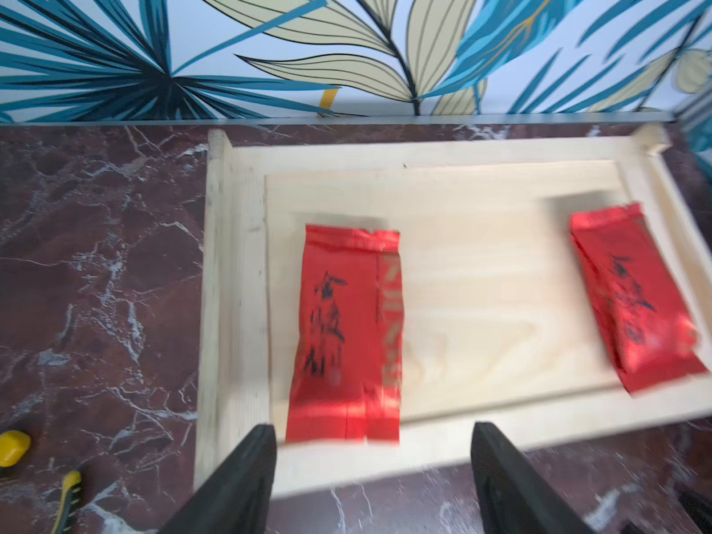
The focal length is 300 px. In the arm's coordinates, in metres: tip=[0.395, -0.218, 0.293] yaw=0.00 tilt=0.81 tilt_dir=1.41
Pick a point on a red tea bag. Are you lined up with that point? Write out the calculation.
Red tea bag: pixel (345, 390)
Where the gripper would land if it went straight down: (354, 414)
Gap right in the image ≈ -0.005 m
Gap up in the image ≈ 0.010 m
Image right, in the arm's axes = (cos(yaw), sin(yaw)) = (cos(0.00), sin(0.00)) = (1.000, 0.000)
Image up, in the arm's axes = (-sin(yaw), cos(yaw)) = (0.000, 1.000)
Move = gap right · image right + gap up · image up = -0.005 · (1.000, 0.000) + 0.010 · (0.000, 1.000) = (-0.005, 0.010) m
Goal = tip + move = (0.395, -0.218) + (-0.005, 0.010) = (0.390, -0.208) m
Distance to move = √((-0.005)² + 0.010²) = 0.011 m
Lined up (within 0.02 m)? 0.011 < 0.02, so yes
